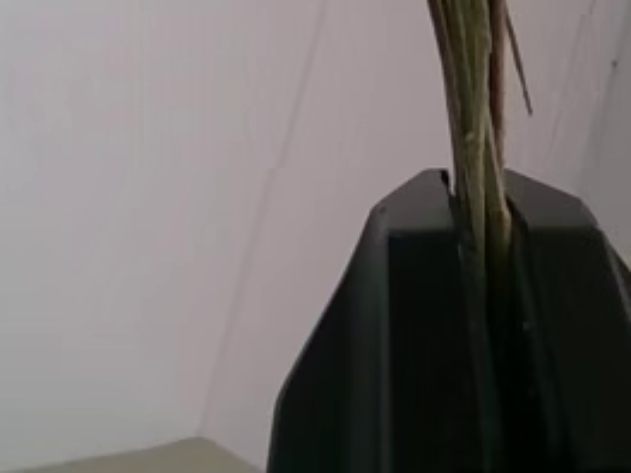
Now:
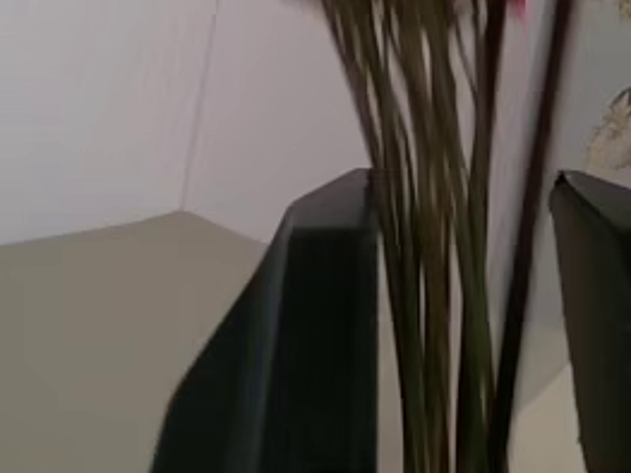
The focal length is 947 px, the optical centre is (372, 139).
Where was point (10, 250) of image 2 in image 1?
out of view
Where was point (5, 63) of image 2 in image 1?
[54, 288]
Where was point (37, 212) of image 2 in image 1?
[62, 435]
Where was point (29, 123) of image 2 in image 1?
[68, 346]
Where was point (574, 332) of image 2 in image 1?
on the gripper
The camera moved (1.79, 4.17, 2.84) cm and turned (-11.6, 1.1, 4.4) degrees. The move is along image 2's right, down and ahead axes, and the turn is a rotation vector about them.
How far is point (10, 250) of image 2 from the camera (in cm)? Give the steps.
In image 1: out of view, so can't triangulate
Estimated depth ≈ 71.6 cm
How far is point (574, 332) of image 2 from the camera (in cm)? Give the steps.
In image 1: it moves with the camera, so can't triangulate
Estimated depth ≈ 9.2 cm
